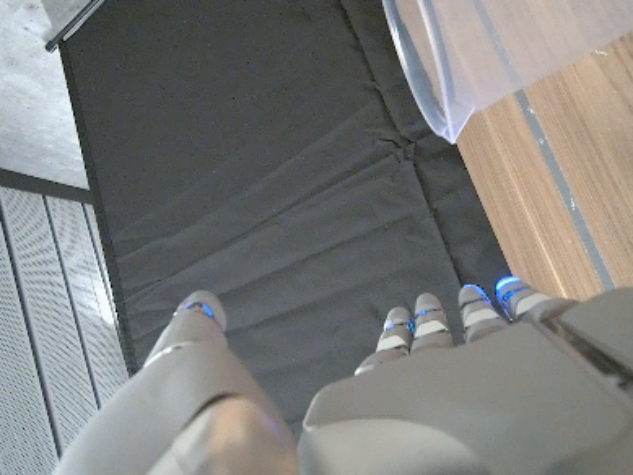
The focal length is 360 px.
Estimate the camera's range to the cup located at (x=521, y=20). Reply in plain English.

The camera is separated from the cup located at (x=521, y=20) by 12.3 cm.

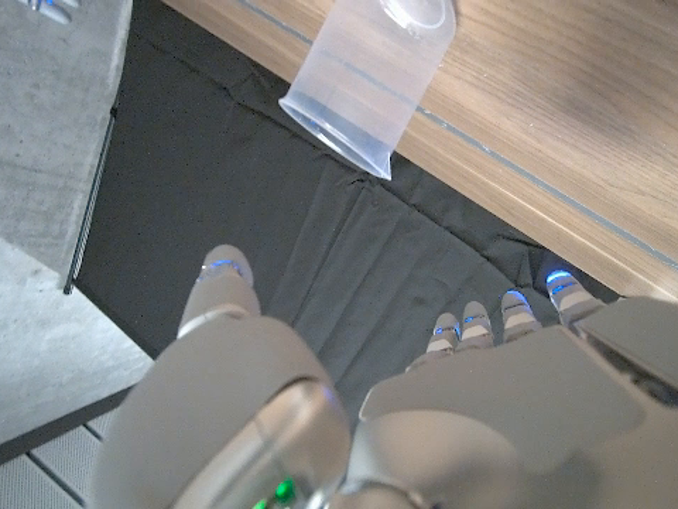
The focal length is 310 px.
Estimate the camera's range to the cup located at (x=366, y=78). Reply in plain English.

The camera is separated from the cup located at (x=366, y=78) by 16.7 cm.

